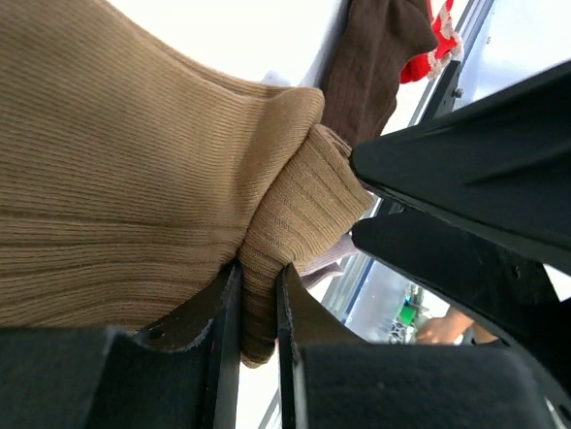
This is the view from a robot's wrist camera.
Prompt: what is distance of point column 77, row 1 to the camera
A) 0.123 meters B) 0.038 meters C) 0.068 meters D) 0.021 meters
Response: C

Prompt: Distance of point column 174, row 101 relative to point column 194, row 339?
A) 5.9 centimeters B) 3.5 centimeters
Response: A

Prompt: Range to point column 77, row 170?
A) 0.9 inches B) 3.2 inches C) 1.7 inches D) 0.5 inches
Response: B

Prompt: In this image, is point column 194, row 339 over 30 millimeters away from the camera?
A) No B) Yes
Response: B

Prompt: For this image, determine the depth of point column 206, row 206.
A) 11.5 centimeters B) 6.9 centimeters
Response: A

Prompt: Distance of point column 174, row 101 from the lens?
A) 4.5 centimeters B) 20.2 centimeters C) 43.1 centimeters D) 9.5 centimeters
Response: D

